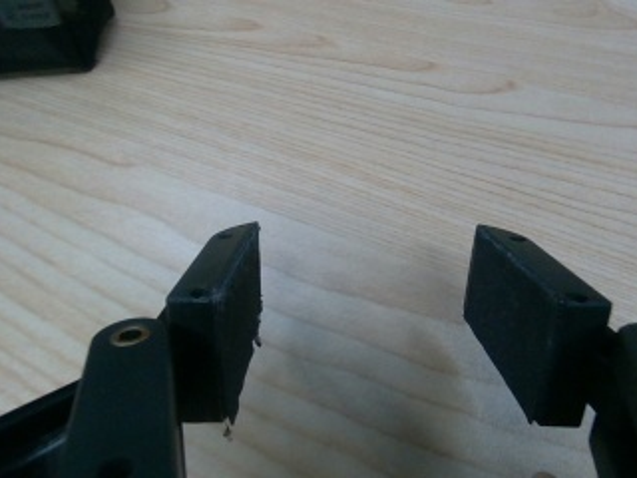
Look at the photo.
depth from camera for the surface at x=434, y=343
11.8 cm

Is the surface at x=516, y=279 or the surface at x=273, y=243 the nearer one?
the surface at x=516, y=279

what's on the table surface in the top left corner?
a black object with a pale label-like patch

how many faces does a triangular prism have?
five

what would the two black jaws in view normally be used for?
gripping and picking things up

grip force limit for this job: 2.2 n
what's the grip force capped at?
2.2 n

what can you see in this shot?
two black gripper fingers, a pale wood-grain surface and part of a black object in the top left corner.

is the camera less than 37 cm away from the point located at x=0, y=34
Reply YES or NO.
YES

